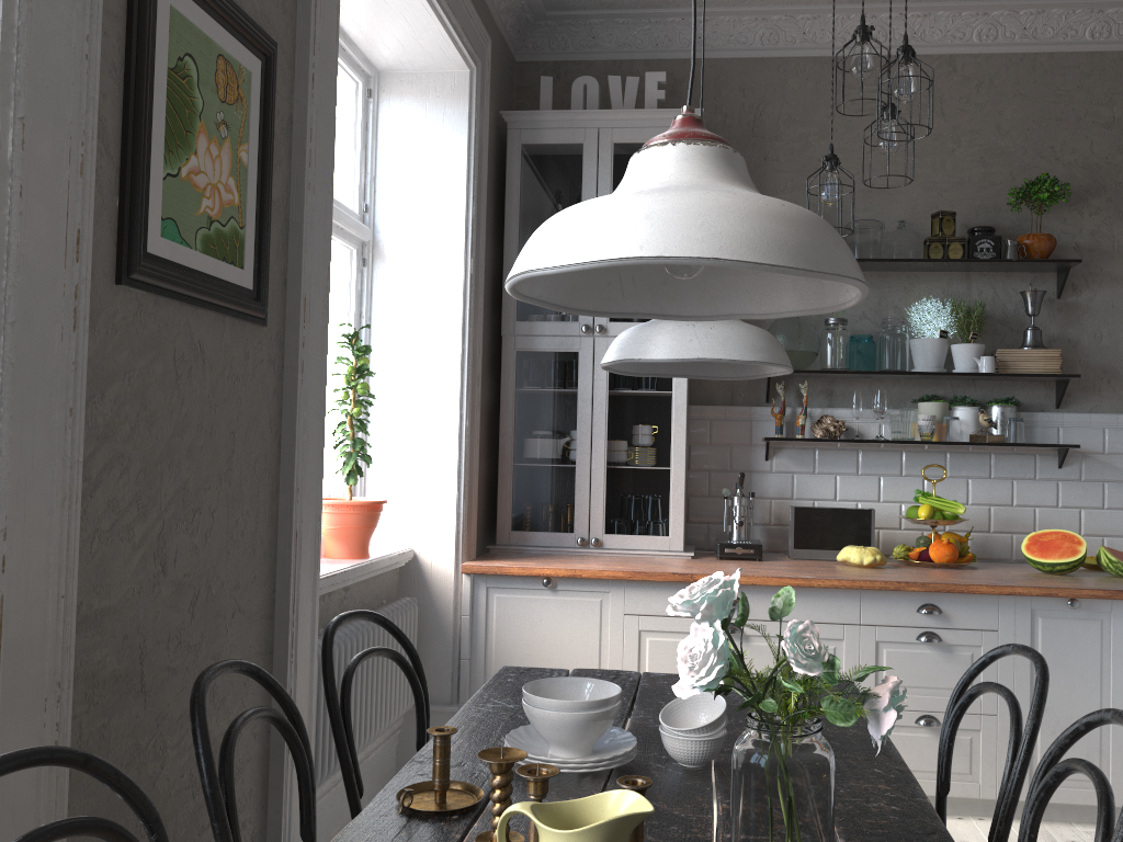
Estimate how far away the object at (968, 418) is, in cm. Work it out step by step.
Edge pixels: (961, 395), (967, 441)
Real span: about 20.6 cm
Span in the image = sqrt((967 - 961)^2 + (441 - 395)^2) = 46 px
Focal length: about 970 px
Depth = focal length * real span / span in the image = 970 * 20.6 / 46 = 434.4 cm
